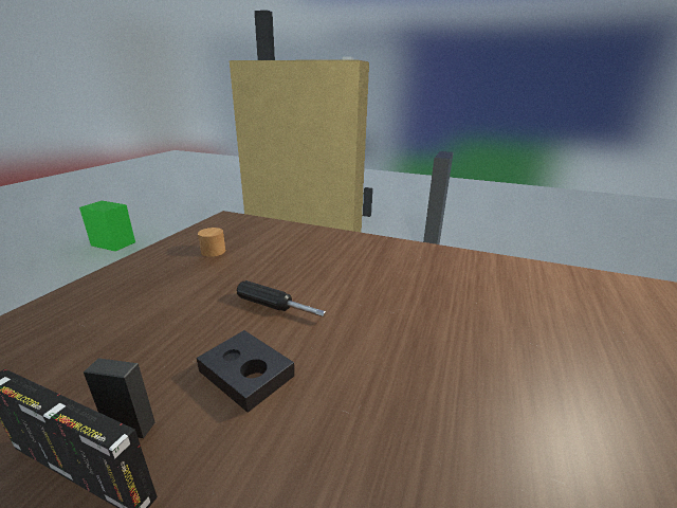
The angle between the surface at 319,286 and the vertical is 90 deg.
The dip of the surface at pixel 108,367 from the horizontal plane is 0 deg.
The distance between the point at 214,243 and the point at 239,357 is 10.9 inches.
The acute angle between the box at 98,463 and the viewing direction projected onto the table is 68 deg.
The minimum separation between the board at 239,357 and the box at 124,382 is 2.2 inches.
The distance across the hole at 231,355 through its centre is 0.7 inches.
